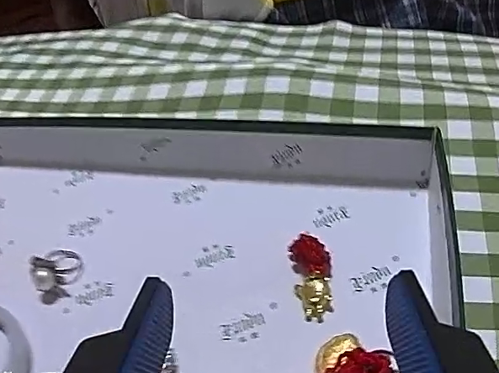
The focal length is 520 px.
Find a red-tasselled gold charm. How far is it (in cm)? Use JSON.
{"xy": [309, 254], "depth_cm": 22.3}
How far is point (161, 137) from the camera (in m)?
0.280
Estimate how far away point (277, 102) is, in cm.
32.8
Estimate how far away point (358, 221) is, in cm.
25.0
